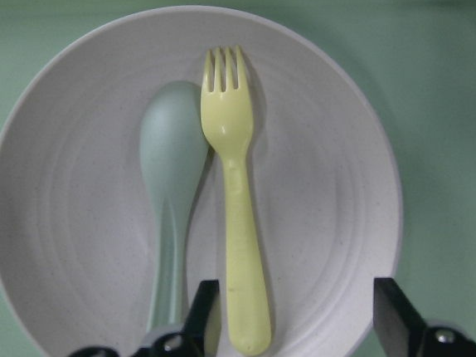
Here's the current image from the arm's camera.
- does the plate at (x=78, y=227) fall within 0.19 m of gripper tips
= Yes.
